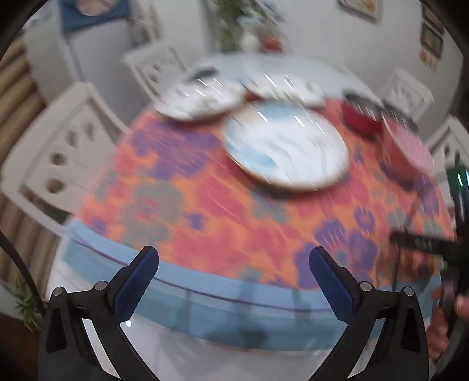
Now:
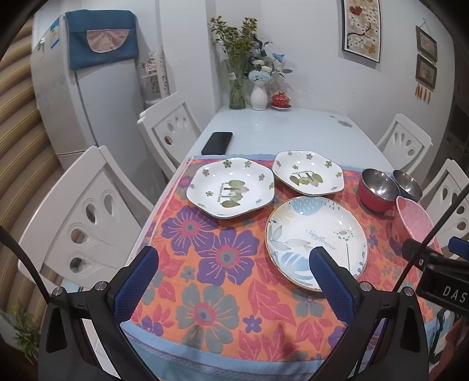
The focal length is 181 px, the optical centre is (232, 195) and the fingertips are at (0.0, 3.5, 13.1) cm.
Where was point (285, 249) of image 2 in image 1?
[247, 146]
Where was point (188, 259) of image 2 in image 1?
[146, 160]
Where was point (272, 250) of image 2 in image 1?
[231, 147]
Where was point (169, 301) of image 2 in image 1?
[120, 200]
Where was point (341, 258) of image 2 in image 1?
[316, 163]
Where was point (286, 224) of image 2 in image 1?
[252, 126]
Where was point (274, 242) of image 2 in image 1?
[235, 140]
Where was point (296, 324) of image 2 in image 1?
[251, 228]
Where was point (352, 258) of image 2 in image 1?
[330, 165]
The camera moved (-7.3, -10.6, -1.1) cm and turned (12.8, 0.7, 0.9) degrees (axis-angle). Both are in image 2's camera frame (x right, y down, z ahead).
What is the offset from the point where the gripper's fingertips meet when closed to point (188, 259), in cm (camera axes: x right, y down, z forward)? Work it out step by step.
In image 1: (146, 160)
Lens distortion: too large to triangulate
Depth ≈ 29.4 cm
Right of the camera ≈ -7.7 cm
Down from the camera ≈ 11.2 cm
From the fingertips = (right, down, depth) - fingertips = (-7.7, 11.2, 29.4) - (0.0, 3.5, 13.1) = (-7.7, 7.7, 16.3) cm
Between the fingers? no
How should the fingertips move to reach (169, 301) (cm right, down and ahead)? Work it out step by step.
In image 1: (120, 200)
Lens distortion: too large to triangulate
Depth ≈ 23.6 cm
Right of the camera ≈ -10.0 cm
Down from the camera ≈ 16.7 cm
From the fingertips = (right, down, depth) - fingertips = (-10.0, 16.7, 23.6) - (0.0, 3.5, 13.1) = (-10.0, 13.2, 10.5) cm
Between the fingers? no
